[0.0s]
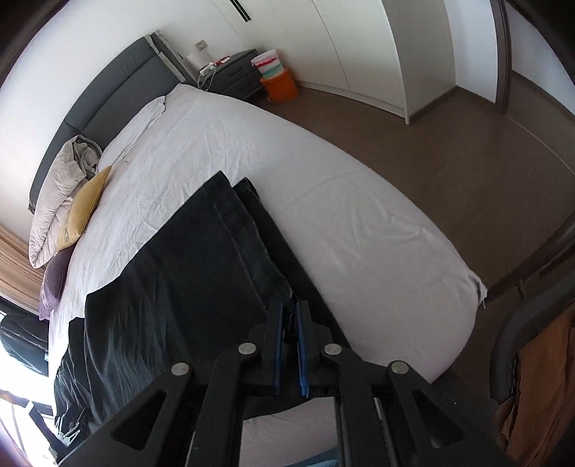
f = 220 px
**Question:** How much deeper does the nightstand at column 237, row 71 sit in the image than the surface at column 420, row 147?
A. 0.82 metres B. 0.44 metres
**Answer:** B

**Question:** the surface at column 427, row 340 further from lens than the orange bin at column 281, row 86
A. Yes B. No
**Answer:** B

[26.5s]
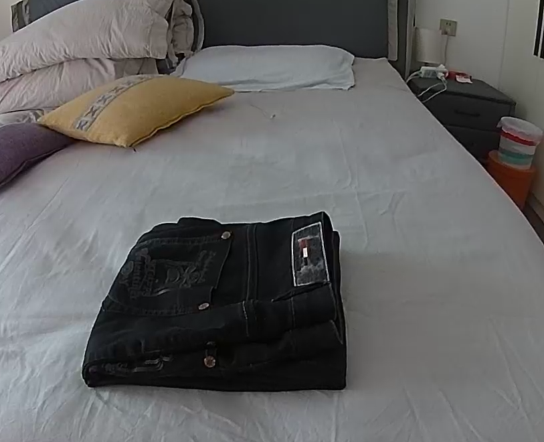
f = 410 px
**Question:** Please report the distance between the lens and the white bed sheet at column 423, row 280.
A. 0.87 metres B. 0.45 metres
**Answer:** B

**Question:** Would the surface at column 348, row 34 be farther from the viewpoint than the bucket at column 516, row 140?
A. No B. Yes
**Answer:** B

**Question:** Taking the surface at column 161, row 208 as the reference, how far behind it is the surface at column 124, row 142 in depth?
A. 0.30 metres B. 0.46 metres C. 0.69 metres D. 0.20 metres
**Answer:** A

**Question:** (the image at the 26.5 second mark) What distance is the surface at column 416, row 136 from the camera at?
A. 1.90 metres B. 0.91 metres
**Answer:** B

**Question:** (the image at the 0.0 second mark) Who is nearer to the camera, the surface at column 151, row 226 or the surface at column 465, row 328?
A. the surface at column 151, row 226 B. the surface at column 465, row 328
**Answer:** B

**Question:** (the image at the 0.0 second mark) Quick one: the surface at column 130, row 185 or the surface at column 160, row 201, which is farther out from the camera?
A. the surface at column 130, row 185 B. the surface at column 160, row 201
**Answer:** A

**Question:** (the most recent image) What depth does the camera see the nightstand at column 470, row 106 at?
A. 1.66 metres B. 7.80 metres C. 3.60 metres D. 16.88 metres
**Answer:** A

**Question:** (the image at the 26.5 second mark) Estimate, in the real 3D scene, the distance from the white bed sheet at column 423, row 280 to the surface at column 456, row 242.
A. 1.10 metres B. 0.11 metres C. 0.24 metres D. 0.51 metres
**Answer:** B

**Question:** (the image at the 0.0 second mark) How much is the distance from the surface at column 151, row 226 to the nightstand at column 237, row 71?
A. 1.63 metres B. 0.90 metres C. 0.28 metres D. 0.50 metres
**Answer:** A

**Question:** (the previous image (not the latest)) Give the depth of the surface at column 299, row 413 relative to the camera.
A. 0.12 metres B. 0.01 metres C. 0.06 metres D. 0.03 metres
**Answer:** A

